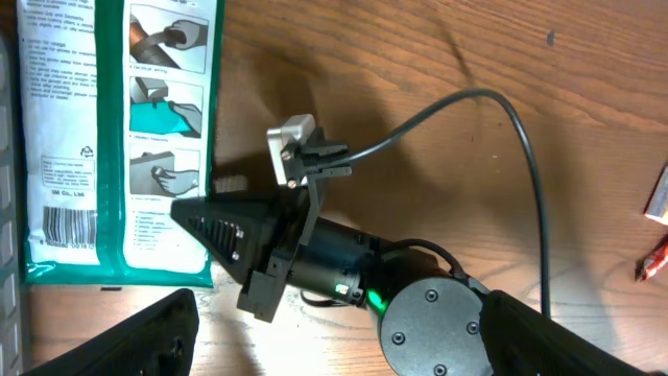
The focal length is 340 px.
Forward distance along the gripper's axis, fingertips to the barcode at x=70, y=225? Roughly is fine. 15 centimetres
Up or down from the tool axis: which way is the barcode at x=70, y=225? Down
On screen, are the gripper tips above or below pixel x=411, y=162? Below
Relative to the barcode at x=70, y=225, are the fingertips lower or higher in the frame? Lower
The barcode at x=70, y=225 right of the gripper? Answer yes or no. No
